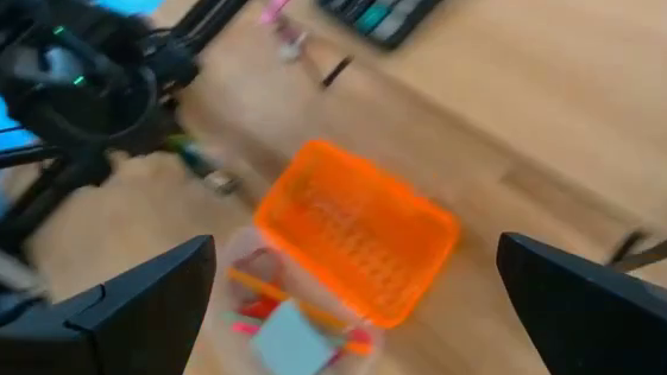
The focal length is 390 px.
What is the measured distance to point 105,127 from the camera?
34.4 centimetres

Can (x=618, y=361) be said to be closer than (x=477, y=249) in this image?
Yes

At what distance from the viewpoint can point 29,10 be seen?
30.2cm

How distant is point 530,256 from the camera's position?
93mm

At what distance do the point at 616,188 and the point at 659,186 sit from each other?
0.078 ft

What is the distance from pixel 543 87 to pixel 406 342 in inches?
10.91

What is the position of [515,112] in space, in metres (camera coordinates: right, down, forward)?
(0.141, -0.059, 0.301)

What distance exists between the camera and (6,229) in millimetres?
606

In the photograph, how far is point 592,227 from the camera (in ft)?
1.283

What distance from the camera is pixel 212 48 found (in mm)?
652

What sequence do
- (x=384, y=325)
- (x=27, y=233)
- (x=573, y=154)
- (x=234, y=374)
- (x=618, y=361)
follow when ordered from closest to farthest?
(x=618, y=361), (x=573, y=154), (x=384, y=325), (x=234, y=374), (x=27, y=233)

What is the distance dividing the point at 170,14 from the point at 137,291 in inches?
30.50

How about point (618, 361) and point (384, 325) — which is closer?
point (618, 361)

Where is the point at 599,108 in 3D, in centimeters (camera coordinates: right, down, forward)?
(19.5, -5.8, 28.3)

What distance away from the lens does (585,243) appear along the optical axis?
1.273ft

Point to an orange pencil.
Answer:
[283,302]

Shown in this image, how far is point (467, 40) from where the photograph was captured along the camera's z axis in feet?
1.099

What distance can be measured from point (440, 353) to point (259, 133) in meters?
0.366
